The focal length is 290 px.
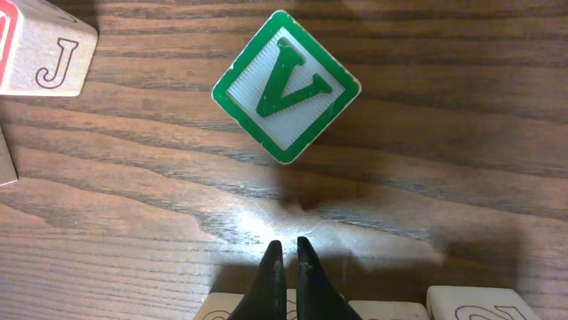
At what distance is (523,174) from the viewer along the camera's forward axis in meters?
0.096

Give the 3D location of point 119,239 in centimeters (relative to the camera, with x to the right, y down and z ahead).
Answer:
(-7.4, 3.7, 13.2)

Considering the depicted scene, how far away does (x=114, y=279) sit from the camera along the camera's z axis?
5.39 inches

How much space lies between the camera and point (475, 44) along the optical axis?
0.298 ft

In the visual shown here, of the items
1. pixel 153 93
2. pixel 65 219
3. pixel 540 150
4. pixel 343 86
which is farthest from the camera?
pixel 65 219

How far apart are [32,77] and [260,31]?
8.4 cm

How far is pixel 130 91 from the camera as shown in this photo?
0.116 metres

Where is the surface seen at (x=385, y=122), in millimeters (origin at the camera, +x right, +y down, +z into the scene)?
(36, -13, 100)

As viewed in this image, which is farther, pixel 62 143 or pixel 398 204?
pixel 62 143

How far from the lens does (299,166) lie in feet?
0.358

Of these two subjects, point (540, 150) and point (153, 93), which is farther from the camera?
point (153, 93)

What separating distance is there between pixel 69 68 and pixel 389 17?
11.8 cm

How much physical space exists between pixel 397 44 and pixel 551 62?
0.152ft

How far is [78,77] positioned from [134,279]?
0.092 metres

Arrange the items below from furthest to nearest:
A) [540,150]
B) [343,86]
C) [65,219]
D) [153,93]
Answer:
[65,219] → [153,93] → [540,150] → [343,86]

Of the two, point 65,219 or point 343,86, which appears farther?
point 65,219

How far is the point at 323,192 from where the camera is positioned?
0.359 feet

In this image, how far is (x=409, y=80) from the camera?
0.316ft

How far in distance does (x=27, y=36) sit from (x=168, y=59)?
42 mm

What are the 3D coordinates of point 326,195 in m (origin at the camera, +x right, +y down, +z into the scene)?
(0.017, 0.014, 0.109)

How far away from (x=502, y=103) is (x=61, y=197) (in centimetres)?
18.3

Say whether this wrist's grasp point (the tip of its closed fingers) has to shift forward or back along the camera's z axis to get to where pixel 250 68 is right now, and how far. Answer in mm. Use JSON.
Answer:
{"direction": "back", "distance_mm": 19}

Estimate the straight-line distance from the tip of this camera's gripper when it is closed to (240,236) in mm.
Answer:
30

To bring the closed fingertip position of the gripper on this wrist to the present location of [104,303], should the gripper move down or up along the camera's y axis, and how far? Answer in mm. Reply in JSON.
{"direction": "down", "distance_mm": 37}

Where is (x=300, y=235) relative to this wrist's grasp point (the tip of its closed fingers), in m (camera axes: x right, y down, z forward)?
(0.008, -0.004, 0.020)

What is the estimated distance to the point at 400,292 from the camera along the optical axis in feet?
0.366

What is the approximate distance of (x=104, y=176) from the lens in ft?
0.415
